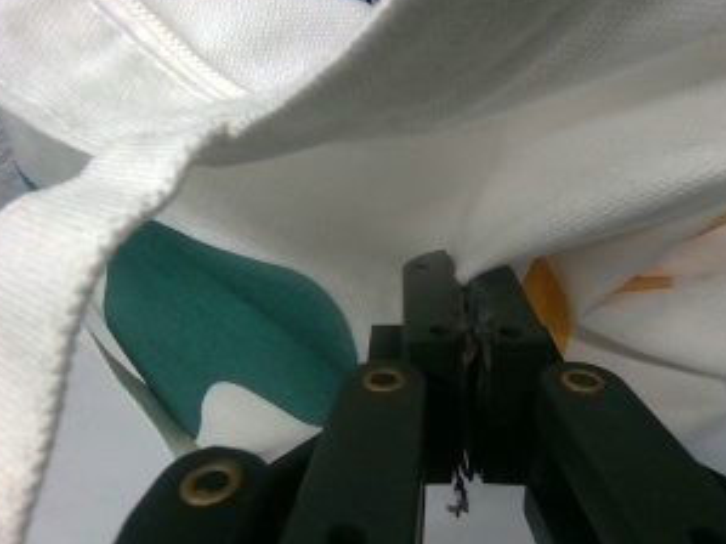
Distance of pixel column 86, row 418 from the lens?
25.3 cm.
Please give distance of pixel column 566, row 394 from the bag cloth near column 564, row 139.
5.5 cm.
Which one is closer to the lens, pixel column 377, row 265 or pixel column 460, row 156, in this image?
Pixel column 460, row 156.
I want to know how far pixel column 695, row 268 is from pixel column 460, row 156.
13.4 cm.
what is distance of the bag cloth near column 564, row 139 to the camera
10.0 cm.
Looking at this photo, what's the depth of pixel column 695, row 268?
19.3 cm.
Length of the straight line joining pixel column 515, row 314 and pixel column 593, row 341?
12.4 cm.
